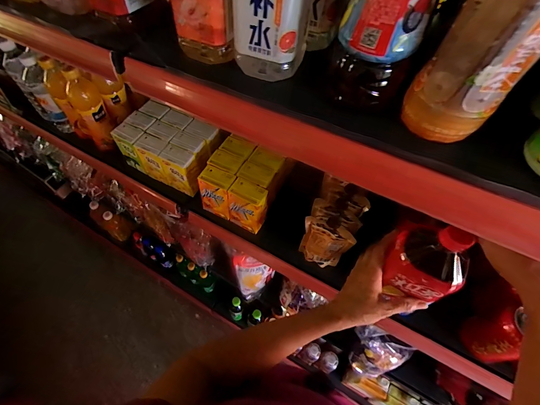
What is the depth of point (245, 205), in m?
0.527
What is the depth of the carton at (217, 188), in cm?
57.5
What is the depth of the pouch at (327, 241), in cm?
49.0
